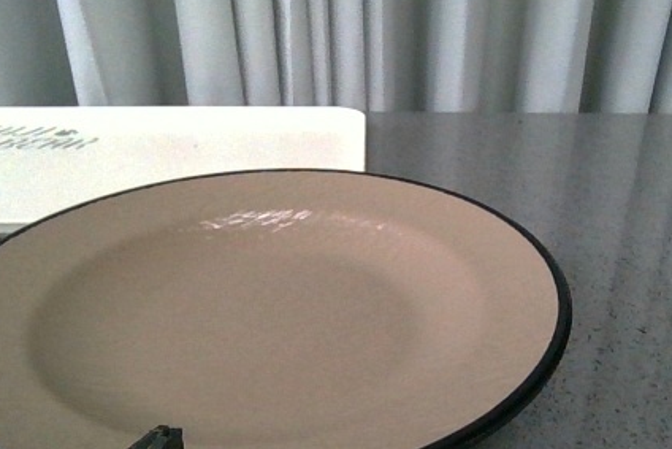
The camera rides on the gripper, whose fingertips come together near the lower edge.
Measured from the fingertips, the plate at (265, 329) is 0.175m away.
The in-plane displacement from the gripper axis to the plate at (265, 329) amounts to 0.055m to the left and 0.073m down.
